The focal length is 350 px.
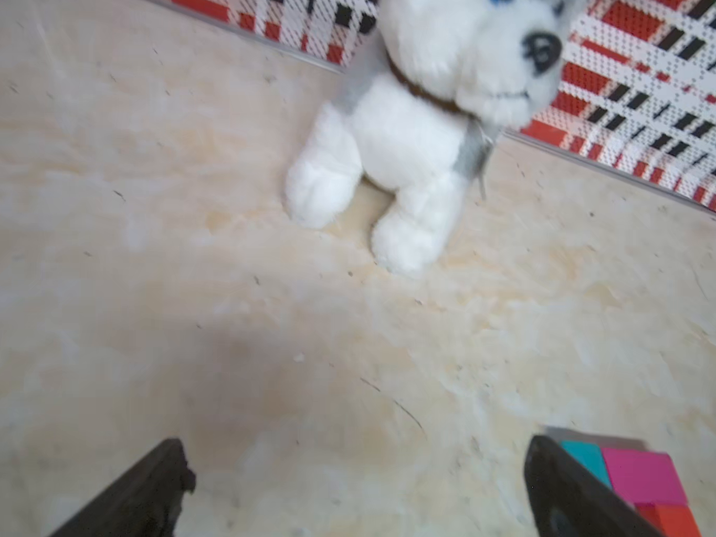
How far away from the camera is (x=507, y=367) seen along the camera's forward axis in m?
0.267

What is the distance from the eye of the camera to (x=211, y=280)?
0.757 ft

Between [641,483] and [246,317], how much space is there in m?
0.271

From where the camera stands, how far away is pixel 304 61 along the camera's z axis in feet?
1.290

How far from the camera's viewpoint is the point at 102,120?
0.268 metres

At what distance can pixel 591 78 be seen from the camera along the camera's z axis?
450 millimetres

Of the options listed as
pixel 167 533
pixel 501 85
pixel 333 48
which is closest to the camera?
pixel 167 533

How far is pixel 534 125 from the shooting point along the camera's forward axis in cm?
50.5

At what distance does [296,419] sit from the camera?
0.205 meters

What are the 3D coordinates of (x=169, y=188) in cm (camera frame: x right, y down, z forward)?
(-13.9, -5.5, 25.6)

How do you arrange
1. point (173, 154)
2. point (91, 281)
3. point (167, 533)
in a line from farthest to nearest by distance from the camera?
point (173, 154) > point (91, 281) > point (167, 533)

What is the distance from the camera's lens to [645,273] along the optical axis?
38.2 cm

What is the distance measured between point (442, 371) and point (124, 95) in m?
0.326

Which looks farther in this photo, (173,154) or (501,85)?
(173,154)

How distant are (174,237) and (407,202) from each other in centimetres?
16.3

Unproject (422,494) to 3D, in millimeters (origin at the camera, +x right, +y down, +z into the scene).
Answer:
(37, 120, 206)

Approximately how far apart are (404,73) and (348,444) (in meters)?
0.197

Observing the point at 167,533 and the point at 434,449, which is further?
the point at 434,449

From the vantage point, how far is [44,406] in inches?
6.80

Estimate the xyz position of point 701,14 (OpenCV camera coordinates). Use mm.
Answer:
(378, -263, 386)

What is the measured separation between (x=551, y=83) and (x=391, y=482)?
212mm

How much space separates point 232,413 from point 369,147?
173mm

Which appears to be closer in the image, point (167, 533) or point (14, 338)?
point (167, 533)
